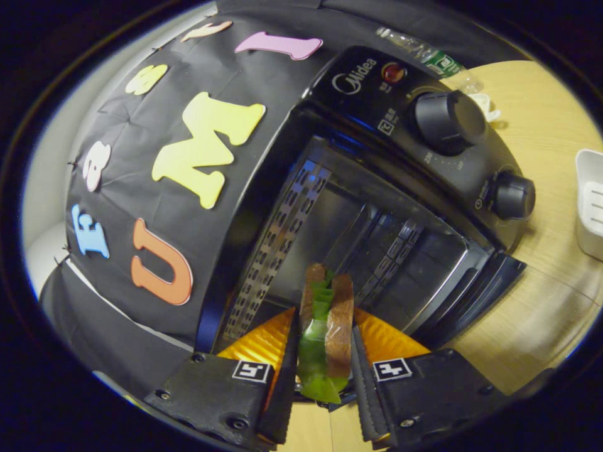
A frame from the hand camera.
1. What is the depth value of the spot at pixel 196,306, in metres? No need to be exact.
0.63
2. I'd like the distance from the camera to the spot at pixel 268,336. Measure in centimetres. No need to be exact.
10
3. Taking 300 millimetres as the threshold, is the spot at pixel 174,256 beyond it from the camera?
Yes.
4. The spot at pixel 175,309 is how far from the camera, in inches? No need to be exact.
25
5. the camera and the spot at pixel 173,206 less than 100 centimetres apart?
Yes.
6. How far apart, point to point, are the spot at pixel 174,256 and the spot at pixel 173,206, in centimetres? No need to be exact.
19
